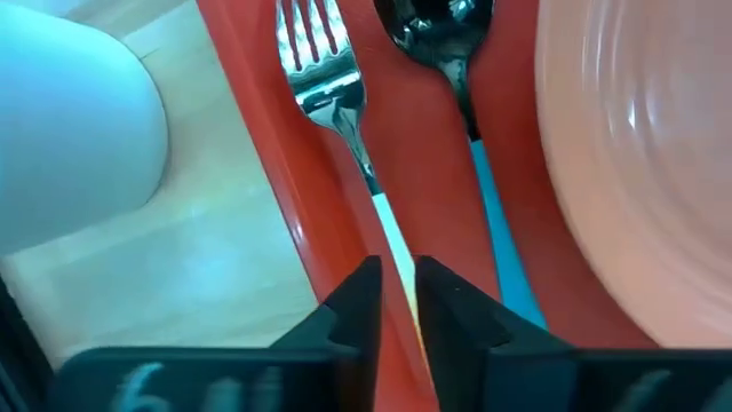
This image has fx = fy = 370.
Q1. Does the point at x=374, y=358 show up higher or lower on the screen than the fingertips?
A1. Lower.

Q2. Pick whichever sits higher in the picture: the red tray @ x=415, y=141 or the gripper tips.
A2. The red tray @ x=415, y=141.

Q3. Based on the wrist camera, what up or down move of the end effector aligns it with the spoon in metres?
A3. Up: 0.072 meters.

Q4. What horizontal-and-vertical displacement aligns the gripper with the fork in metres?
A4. Left: 0.027 meters; up: 0.054 meters.

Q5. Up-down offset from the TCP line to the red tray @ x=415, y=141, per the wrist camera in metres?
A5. Up: 0.029 meters.

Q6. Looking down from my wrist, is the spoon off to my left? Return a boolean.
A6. False

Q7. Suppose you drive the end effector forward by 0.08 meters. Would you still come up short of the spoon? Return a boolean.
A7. False

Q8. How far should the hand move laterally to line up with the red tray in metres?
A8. Right: 0.009 meters.

